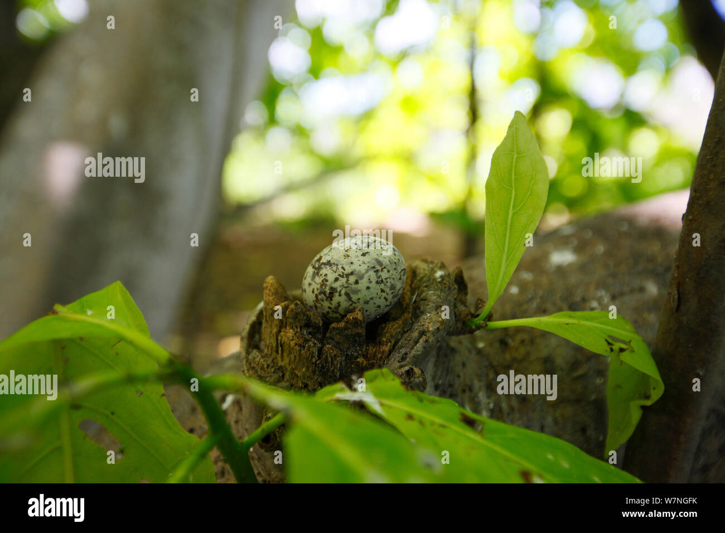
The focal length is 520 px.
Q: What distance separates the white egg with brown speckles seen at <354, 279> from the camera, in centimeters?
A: 22.2 cm
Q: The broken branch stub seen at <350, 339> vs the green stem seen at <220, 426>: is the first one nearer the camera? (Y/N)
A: N
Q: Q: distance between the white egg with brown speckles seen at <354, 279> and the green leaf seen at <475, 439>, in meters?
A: 0.094 m
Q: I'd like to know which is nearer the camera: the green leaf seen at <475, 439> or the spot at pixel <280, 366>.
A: the green leaf seen at <475, 439>
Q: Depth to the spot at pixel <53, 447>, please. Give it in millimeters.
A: 158 mm
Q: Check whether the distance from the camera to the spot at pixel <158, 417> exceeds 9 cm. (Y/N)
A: Y
